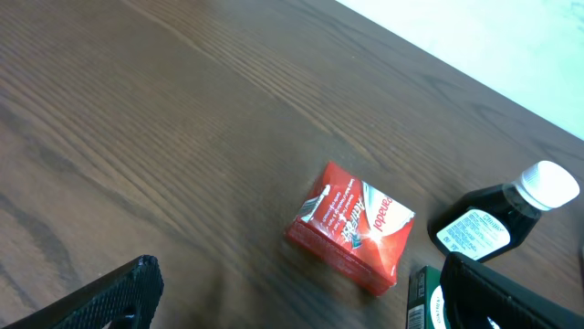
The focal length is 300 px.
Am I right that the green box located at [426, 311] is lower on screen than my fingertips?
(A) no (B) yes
B
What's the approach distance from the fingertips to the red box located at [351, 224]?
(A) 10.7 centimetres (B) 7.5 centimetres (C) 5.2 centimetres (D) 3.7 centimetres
A
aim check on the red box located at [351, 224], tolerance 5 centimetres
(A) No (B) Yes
A
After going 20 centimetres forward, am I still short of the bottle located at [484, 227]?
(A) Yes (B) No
B
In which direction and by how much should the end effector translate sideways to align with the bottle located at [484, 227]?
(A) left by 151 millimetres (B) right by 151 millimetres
B
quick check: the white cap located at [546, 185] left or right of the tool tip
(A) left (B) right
B
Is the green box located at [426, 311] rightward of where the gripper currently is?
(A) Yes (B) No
A
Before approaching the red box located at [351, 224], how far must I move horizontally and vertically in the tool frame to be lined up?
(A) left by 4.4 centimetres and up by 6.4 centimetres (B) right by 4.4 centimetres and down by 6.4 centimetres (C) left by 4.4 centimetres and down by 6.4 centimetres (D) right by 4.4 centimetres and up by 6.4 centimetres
B
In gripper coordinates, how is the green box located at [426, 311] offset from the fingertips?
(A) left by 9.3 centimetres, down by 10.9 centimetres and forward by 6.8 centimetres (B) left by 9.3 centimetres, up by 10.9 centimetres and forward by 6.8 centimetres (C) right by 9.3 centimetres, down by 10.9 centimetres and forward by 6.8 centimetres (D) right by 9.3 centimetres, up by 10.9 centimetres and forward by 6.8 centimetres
C
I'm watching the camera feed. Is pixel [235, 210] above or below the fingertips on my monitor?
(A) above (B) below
A
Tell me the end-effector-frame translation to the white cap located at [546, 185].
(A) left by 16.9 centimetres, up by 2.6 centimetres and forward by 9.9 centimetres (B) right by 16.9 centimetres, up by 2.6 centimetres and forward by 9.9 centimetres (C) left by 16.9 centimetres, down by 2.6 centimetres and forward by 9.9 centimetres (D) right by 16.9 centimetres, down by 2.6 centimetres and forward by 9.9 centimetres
D
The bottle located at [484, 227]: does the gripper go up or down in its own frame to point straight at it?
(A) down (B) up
A
